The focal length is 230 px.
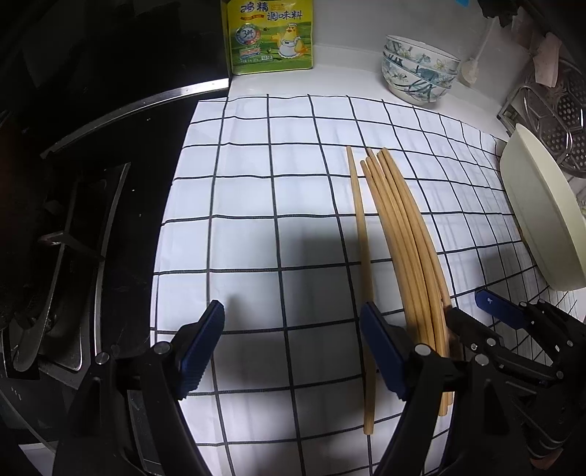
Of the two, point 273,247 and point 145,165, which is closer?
point 273,247

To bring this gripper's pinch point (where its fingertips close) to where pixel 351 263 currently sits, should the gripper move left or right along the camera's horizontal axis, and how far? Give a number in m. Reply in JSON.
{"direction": "right", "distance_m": 0.042}

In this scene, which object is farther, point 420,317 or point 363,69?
point 363,69

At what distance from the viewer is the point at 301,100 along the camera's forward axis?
0.707 ft

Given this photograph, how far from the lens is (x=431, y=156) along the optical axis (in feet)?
0.691

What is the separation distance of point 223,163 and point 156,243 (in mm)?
88

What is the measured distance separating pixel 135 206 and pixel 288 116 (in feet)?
0.577

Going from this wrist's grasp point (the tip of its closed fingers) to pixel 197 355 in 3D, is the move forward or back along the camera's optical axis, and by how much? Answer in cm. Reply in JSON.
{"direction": "back", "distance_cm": 5.4}

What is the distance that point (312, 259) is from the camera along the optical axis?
15.4 centimetres

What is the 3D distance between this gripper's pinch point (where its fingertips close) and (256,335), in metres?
0.031

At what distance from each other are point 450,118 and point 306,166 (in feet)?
0.842

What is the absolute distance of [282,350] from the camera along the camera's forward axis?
0.130 m

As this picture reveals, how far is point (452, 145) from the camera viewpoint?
0.225m

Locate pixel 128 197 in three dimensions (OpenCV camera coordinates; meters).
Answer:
(-0.159, -0.046, 0.172)

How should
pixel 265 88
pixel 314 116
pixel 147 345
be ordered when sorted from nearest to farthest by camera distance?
1. pixel 147 345
2. pixel 314 116
3. pixel 265 88

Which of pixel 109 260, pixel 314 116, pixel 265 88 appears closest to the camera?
pixel 109 260

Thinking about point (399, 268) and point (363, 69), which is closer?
point (399, 268)

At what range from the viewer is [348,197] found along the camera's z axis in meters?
0.178

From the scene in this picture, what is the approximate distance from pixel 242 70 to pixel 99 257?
12.48 inches

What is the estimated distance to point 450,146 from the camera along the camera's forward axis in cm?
22.4

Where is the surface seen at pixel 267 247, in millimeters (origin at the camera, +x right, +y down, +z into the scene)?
(-17, 2, 154)

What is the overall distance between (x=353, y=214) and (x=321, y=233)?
33 millimetres

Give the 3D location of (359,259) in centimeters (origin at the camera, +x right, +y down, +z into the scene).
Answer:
(4.9, 1.0, 15.7)

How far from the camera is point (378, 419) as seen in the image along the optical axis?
11.2 centimetres

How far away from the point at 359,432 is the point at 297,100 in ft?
1.028

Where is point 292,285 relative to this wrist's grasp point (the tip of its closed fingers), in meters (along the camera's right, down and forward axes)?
(0.000, -0.009, 0.016)

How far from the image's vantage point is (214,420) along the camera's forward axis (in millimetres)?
104
